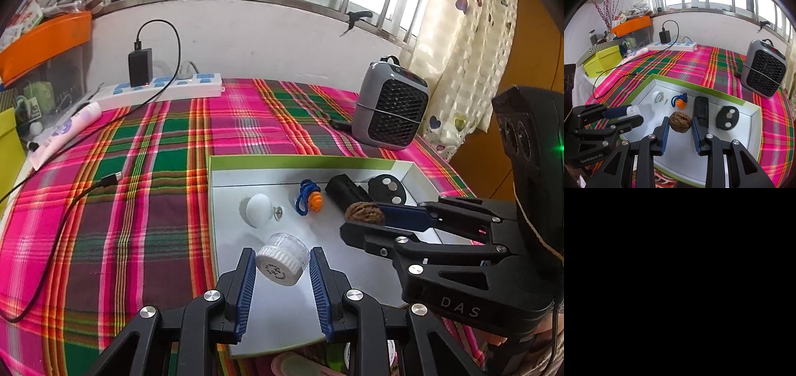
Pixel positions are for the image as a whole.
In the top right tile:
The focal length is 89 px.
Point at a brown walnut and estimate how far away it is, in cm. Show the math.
Position in the image: (680, 123)
Endpoints: (671, 114), (688, 129)
Size in pixels = sqrt((688 - 671)^2 + (129 - 114)^2) = 23 px
True size: about 2.9 cm
Distance = focal length * true size / size in pixels = 89 * 2.9 / 23 = 11.2 cm
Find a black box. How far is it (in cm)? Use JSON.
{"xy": [701, 109], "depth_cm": 14.0}
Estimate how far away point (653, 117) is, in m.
0.162
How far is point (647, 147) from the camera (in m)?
0.062
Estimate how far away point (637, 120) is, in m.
0.115
